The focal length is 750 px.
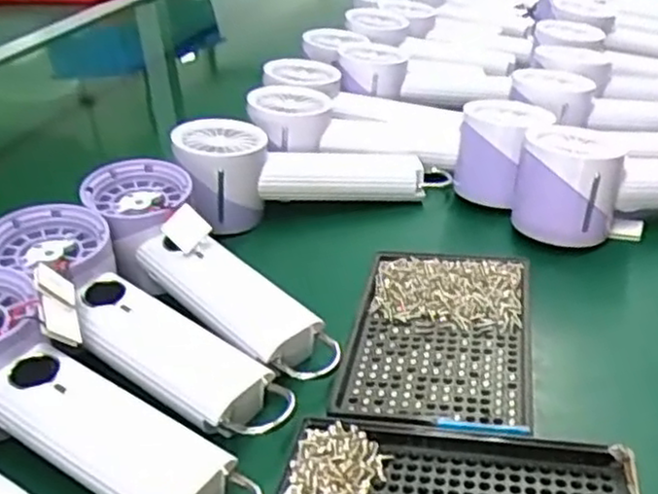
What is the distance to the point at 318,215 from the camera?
0.53 meters

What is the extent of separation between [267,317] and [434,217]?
18.9 centimetres

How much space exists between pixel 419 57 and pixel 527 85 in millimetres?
182

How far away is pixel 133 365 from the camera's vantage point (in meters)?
0.36

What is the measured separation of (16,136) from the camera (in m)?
1.49

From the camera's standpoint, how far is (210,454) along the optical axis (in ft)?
1.02

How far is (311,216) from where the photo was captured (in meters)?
0.53

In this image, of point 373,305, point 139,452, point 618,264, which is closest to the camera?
point 139,452

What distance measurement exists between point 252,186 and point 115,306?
0.15 meters

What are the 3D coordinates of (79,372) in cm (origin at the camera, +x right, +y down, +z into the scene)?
(-11.3, 5.7, 34.6)

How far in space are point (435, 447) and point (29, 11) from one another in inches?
46.30

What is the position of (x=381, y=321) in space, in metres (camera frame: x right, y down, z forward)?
(0.028, 0.040, 0.397)

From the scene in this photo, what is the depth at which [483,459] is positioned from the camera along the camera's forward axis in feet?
1.01

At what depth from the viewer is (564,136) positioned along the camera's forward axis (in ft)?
1.58

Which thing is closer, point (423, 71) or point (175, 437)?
point (175, 437)

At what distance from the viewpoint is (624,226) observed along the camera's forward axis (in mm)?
485

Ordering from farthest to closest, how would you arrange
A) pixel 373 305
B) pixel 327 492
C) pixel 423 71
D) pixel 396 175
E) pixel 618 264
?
1. pixel 423 71
2. pixel 396 175
3. pixel 618 264
4. pixel 373 305
5. pixel 327 492

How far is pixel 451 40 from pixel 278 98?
30.7cm

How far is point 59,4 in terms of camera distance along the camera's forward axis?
4.033 feet

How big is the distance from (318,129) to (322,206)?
0.06m

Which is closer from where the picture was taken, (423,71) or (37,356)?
(37,356)

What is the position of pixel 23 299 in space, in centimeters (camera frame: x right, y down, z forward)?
(-14.6, 2.5, 36.8)

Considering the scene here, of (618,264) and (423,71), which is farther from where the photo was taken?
(423,71)
